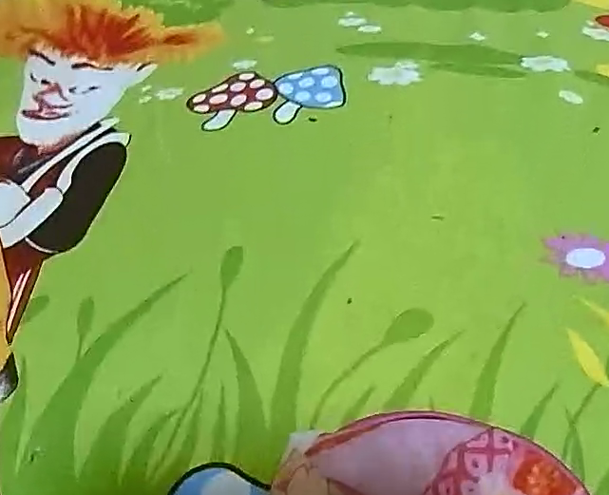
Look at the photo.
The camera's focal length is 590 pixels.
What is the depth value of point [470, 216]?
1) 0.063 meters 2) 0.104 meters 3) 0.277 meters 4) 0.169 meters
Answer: 4
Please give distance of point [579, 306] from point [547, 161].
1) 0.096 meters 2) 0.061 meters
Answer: 2
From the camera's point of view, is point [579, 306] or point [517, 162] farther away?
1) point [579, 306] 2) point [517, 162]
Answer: 2
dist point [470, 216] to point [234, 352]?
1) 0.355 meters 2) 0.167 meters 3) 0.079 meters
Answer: 3
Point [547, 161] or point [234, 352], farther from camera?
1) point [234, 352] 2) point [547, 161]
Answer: 2
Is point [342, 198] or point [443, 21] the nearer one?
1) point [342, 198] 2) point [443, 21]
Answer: 1
